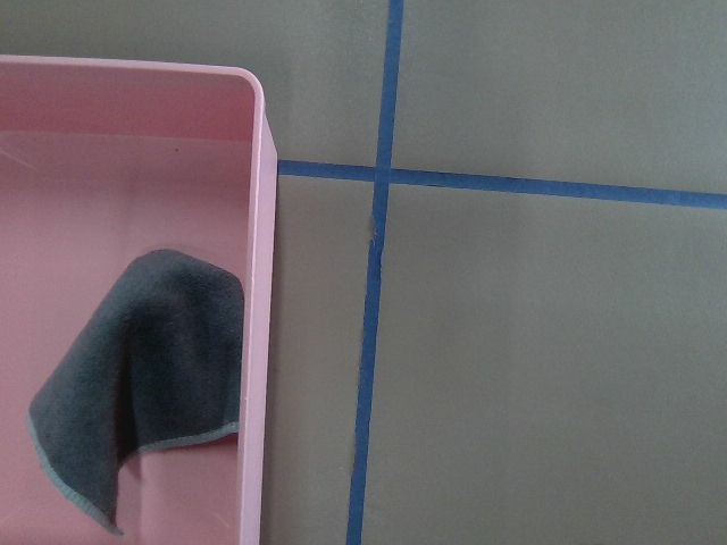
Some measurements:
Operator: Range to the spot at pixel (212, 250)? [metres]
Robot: About 0.362 m.
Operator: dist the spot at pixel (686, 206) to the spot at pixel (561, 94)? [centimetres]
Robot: About 11.8 cm.
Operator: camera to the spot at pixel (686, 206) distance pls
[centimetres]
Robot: About 36.9 cm.
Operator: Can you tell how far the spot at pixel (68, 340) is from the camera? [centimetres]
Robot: About 36.1 cm.
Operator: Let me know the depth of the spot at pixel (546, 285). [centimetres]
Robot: About 36.7 cm.
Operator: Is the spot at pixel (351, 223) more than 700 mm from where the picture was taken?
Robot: No.
